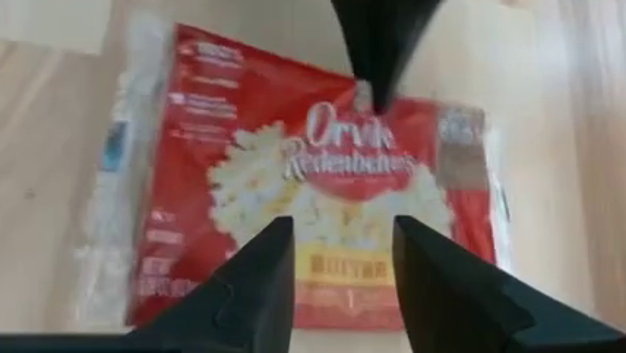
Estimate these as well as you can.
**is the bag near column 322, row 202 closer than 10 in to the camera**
yep

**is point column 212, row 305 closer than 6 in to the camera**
yep

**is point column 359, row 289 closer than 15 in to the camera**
yep

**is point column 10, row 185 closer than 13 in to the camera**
yep

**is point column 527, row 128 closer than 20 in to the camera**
yep

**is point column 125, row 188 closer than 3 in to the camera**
nope

